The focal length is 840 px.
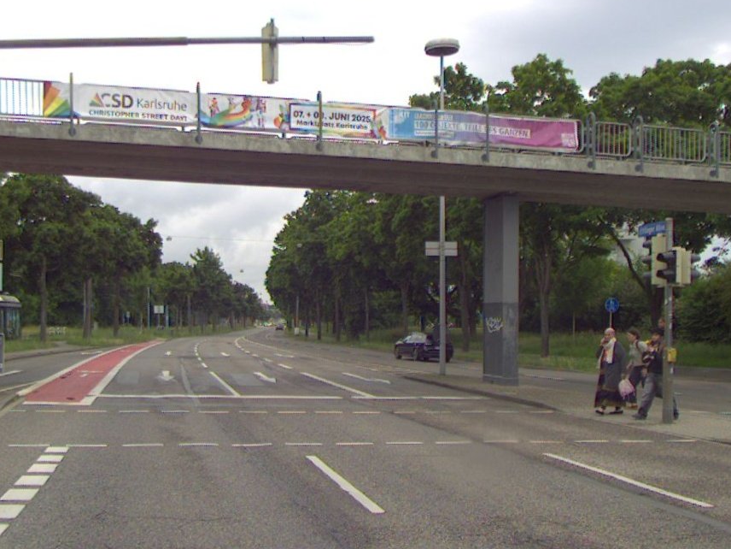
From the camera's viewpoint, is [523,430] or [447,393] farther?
[447,393]

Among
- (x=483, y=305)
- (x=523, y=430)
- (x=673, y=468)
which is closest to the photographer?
(x=673, y=468)

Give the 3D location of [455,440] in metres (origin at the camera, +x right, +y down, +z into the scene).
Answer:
(1.13, 2.05, 10.90)

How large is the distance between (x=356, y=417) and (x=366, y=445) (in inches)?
117

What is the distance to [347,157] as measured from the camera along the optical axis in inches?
825

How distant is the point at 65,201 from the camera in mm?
46713

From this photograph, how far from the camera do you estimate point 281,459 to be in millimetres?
8831

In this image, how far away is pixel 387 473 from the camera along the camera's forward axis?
27.5 ft

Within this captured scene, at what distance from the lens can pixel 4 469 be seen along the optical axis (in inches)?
303

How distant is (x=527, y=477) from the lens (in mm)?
8409

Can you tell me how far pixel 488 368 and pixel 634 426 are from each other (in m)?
9.84

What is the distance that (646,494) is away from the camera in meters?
7.74

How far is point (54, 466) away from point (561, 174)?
57.6ft

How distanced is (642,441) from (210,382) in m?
10.8

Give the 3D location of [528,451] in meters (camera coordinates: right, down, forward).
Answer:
(1.90, 2.02, 10.14)

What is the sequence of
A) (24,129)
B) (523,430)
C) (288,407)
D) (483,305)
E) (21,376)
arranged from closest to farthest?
1. (523,430)
2. (288,407)
3. (24,129)
4. (21,376)
5. (483,305)

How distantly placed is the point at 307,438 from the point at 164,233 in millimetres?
63463

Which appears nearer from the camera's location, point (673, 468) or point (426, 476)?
point (426, 476)

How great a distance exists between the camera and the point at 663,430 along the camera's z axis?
41.9ft

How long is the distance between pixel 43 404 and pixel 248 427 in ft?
13.5

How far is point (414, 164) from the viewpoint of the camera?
21703 millimetres

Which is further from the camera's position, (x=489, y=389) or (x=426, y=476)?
(x=489, y=389)

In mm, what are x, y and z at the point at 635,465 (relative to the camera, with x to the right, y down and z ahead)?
(2910, 2006, 9468)
